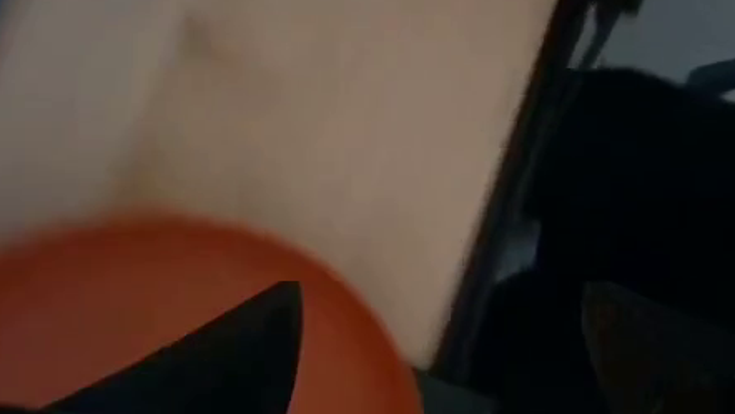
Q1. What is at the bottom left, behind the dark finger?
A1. A round orange object, like a plate

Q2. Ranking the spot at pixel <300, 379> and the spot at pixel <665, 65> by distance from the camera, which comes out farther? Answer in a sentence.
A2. The spot at pixel <665, 65> is further away.

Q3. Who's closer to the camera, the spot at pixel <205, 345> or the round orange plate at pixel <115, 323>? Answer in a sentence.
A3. The spot at pixel <205, 345> is closest.

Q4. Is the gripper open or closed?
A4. Open

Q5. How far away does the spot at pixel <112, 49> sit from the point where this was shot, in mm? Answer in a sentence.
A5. That's 198 millimetres.

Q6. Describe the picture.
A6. A dim, blurry view shows a round orange object on a pale surface, with dark gripper fingers at the bottom and a dark area to the right.

